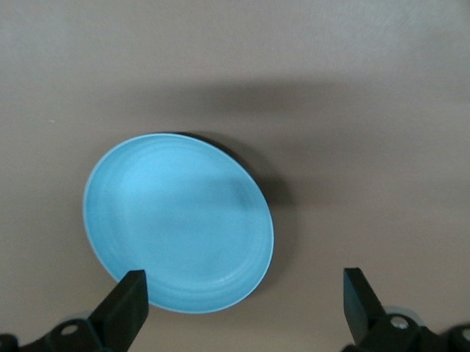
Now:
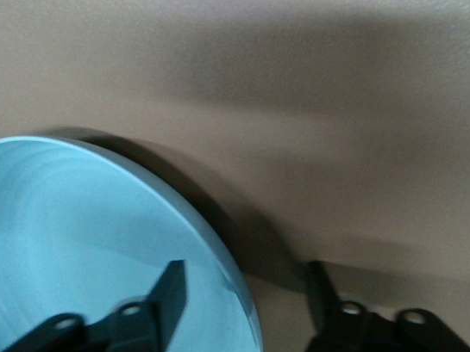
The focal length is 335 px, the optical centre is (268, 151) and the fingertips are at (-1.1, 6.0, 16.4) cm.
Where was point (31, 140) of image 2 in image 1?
[140, 138]
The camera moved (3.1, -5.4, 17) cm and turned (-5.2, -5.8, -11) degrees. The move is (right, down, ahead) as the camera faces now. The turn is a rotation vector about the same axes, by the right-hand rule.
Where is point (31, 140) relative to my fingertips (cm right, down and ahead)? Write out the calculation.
Same point in image 1: (140, 138)
Lens distortion: small
Corrected for the turn = (140, 138) rotated by (5.2, 5.8, 11) degrees = (184, 88)
Parallax in x = 184 - 31 = 153 px
Pixels from centre = 184 - 268 = -84 px
Depth = (focal length × move right - pixels from centre × move ahead) / parallax = (335 × 3.1 - (-84) × 17) / 153 = (1038.5 - (-1428)) / 153 = 2466.5 / 153 = 16.1 cm
Right of the camera ≈ -11.6 cm
Down from the camera ≈ -0.5 cm
Offset = (right, down, depth) - fingertips = (-11.6, -0.5, 16.1) - (-1.1, 6.0, 16.4) = (-10.5, -6.5, -0.3) cm
Would the fingertips close on that exact spot? no
